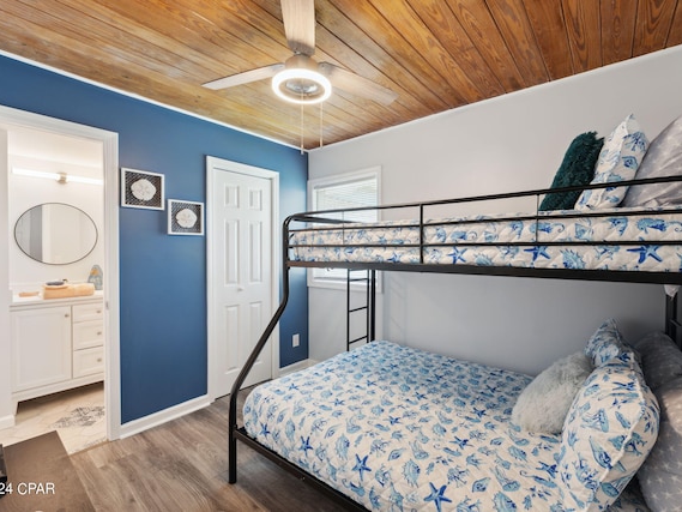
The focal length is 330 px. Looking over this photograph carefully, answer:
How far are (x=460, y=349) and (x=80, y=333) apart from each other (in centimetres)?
354

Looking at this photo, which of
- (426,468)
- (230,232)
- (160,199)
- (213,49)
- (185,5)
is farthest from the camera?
(230,232)

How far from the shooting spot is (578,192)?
56.9 inches

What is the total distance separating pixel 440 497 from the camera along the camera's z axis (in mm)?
1154

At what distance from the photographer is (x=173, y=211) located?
2680 millimetres

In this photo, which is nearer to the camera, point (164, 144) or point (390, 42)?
point (390, 42)

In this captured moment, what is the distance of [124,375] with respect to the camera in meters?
2.44

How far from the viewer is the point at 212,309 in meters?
2.94

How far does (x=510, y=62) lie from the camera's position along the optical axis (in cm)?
195

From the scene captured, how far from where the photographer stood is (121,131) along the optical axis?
242cm

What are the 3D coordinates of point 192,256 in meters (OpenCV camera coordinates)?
(-1.26, 0.00, 2.82)

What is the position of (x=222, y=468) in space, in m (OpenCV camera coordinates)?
(-0.75, 1.35, 2.09)

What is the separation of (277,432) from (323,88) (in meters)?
1.84

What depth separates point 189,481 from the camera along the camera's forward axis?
198 cm

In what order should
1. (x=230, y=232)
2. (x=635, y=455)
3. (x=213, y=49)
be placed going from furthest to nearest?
(x=230, y=232)
(x=213, y=49)
(x=635, y=455)

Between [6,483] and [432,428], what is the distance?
1704 millimetres

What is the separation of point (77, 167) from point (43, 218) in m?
0.65

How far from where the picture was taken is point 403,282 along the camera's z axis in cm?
294

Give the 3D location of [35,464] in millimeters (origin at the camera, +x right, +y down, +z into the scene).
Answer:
(-1263, 864, 1394)

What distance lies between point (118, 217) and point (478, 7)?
2.58 metres

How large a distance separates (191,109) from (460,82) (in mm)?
2111

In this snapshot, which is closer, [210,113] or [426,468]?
[426,468]

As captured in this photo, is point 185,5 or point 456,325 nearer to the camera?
point 185,5
